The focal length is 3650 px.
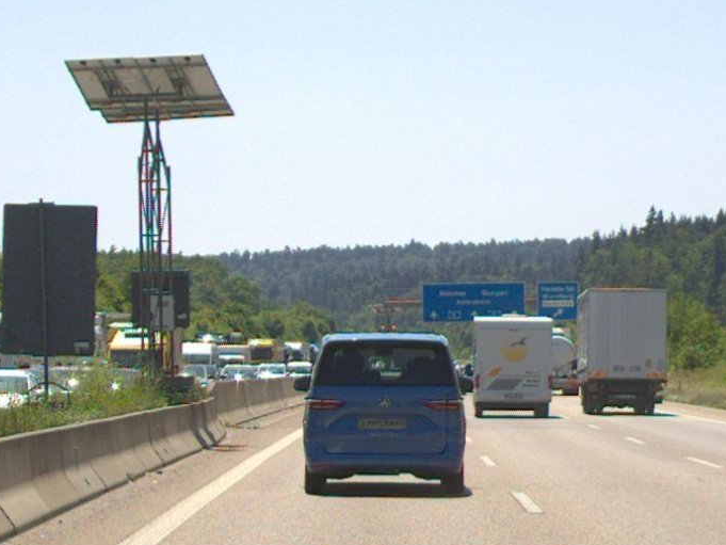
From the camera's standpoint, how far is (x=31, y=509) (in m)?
31.1

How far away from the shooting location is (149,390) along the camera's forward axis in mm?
51185

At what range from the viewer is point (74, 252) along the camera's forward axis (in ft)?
162

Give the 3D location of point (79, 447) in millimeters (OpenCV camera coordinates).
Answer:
(-2861, 1756, 36910)

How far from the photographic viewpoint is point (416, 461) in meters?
41.2

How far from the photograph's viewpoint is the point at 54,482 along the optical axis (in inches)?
1330

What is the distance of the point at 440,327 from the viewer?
40704mm

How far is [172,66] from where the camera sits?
6794 cm

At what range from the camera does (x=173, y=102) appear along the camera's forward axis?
7215 centimetres

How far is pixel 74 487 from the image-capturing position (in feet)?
115
